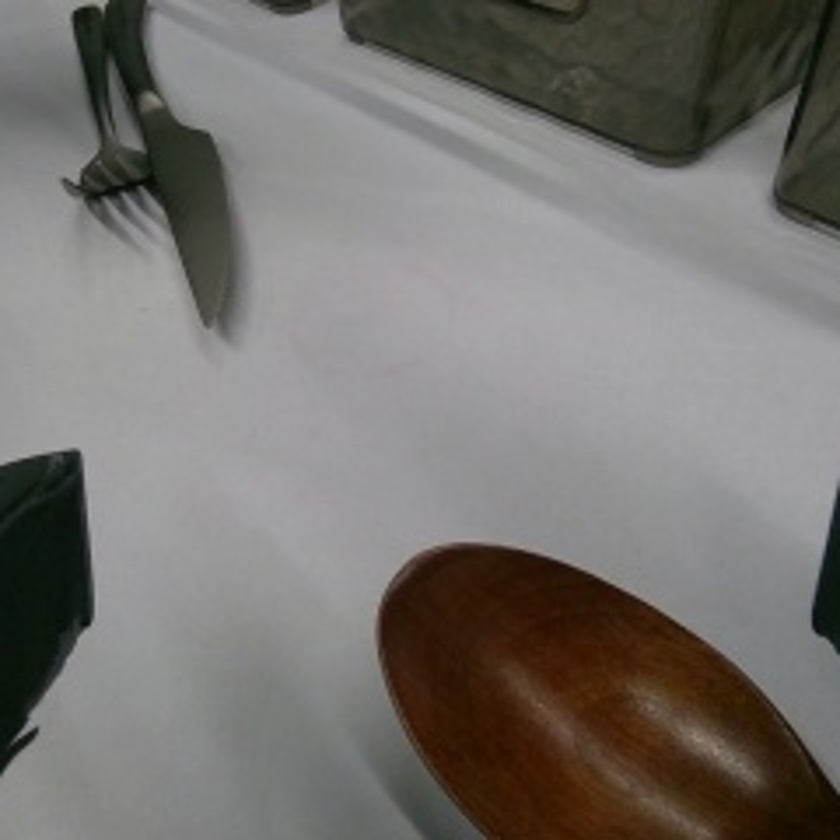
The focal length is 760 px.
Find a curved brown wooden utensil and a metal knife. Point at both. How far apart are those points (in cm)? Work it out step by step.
Curved brown wooden utensil: at (593, 729), depth ≈ 10.1 cm
Metal knife: at (180, 148), depth ≈ 23.6 cm
Difference across the image ≈ 15.4 cm
Depth difference = 23.6 - 10.1 = 13.5 cm
Straight-line distance = √(difference across the image² + depth difference²) = √(15.4² + 13.5²) = 20.5 cm
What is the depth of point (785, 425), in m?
0.145
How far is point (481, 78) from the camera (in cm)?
23.9
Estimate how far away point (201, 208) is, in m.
0.211
